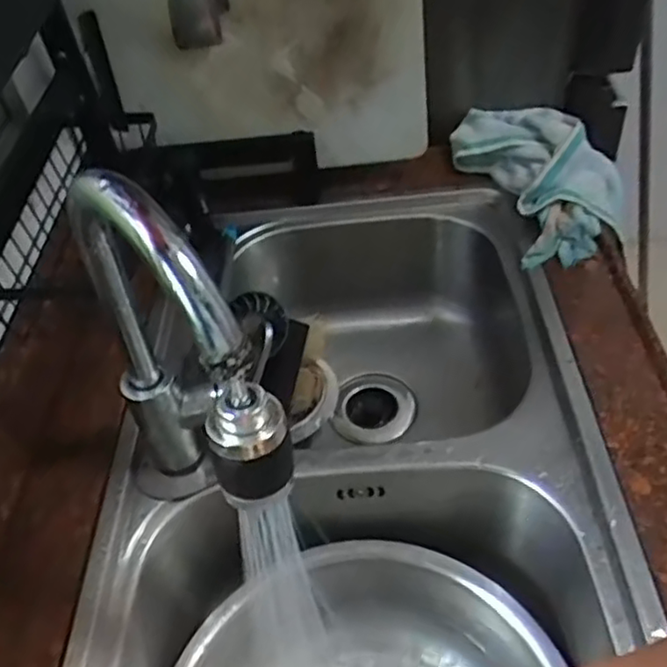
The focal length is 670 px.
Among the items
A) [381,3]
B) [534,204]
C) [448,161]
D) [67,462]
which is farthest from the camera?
[448,161]

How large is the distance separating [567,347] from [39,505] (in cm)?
49.1

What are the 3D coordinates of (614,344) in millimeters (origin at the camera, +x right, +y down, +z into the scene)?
(265, 10, 627)

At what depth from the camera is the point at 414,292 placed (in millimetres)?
878

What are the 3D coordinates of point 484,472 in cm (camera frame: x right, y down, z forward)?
(13.2, 12.2, 58.2)

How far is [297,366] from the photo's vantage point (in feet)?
2.175

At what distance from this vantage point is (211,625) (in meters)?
0.597

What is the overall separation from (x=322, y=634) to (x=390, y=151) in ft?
1.824

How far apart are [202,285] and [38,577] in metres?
0.345

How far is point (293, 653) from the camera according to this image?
2.039 ft

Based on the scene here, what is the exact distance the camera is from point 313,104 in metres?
0.767

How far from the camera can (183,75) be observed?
2.419ft

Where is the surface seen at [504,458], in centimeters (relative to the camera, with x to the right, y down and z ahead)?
(14.8, 10.9, 57.7)

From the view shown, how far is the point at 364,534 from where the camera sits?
64.2 centimetres

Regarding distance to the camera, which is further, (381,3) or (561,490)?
(381,3)

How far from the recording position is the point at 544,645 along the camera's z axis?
1.835 feet

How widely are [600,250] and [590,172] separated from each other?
112mm

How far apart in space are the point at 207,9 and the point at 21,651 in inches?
22.57

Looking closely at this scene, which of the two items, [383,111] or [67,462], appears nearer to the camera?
[67,462]

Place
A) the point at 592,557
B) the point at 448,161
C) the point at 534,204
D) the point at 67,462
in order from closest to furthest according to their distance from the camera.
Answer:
1. the point at 592,557
2. the point at 67,462
3. the point at 534,204
4. the point at 448,161

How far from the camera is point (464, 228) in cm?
80.8

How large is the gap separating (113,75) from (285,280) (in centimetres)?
30.8

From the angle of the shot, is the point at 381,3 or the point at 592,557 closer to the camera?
the point at 592,557
